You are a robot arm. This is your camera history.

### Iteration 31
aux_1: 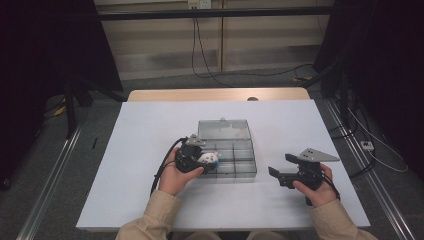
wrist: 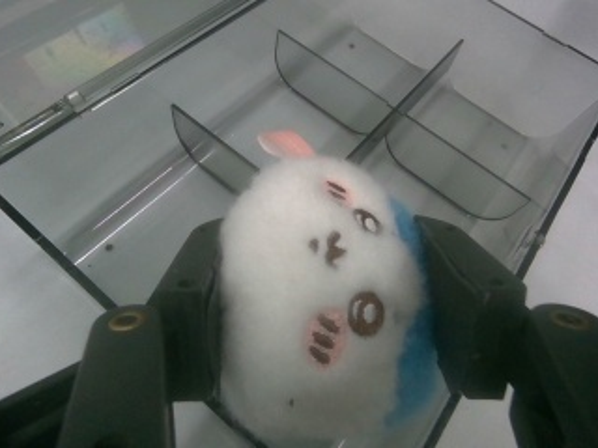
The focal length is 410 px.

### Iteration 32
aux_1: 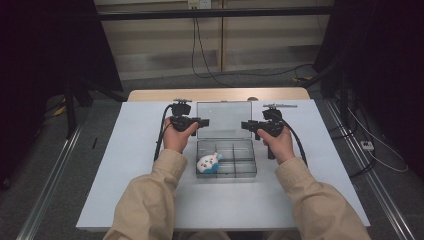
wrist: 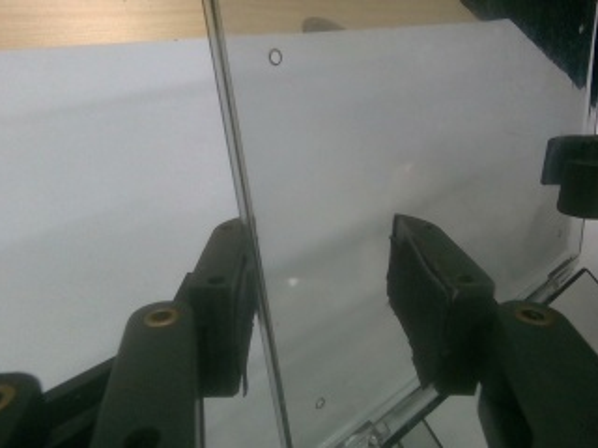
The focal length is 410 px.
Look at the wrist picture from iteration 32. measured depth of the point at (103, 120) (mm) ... 200
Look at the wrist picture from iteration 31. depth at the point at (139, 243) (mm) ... 142
